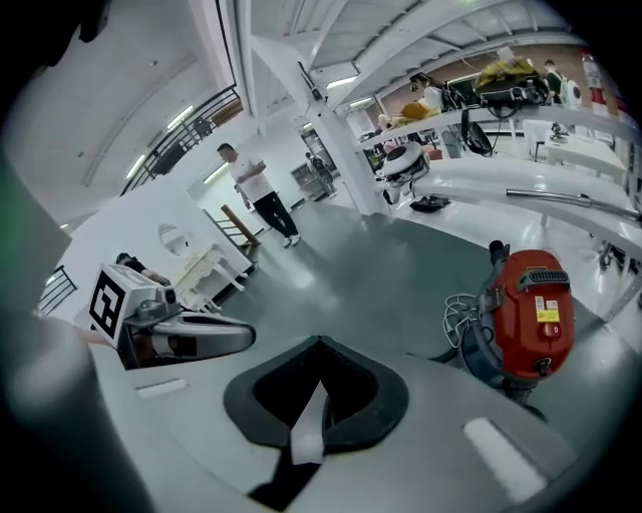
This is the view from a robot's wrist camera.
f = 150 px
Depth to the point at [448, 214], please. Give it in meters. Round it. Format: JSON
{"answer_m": 1.12}
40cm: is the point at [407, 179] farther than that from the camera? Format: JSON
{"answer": true}
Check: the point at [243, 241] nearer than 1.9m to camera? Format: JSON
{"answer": false}
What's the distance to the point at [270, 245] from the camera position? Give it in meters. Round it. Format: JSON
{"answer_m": 2.93}
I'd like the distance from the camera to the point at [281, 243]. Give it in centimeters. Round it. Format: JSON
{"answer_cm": 265}
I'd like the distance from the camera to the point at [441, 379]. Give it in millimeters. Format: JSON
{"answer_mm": 41}
